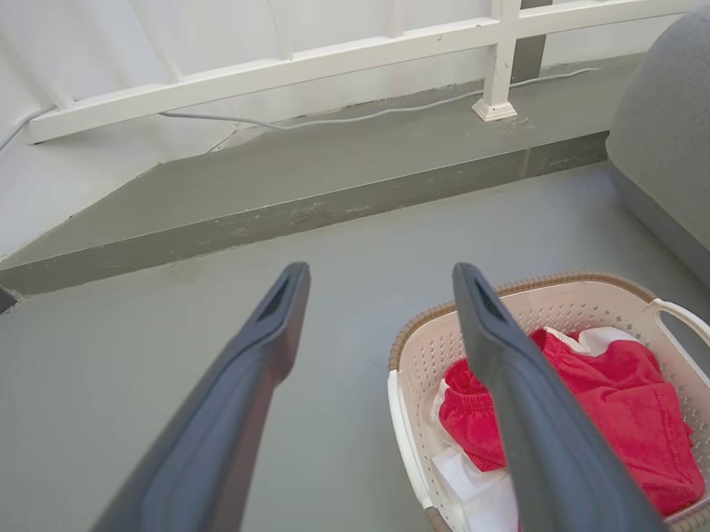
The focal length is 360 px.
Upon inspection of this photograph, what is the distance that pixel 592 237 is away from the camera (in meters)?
0.588

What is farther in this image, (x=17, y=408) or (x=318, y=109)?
(x=318, y=109)

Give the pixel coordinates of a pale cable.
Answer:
[339,121]

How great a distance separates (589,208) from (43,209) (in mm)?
1010

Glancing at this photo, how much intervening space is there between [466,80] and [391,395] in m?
0.896

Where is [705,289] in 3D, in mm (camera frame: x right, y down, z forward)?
(512, 35, 492)

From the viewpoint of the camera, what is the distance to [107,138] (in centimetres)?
70.7

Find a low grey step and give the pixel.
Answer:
(339, 171)

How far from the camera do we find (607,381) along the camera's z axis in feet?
1.158

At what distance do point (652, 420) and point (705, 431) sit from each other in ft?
0.213

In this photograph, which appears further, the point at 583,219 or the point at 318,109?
the point at 318,109

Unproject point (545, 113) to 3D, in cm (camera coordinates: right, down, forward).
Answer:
(40.0, -32.1, 72.6)

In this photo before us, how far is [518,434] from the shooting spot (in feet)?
0.217

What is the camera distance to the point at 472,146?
0.681 metres

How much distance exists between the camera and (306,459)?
17.40 inches

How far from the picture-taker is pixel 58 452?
0.491m

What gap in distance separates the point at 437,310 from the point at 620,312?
203 mm

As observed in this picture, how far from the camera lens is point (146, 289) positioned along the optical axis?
2.177 feet
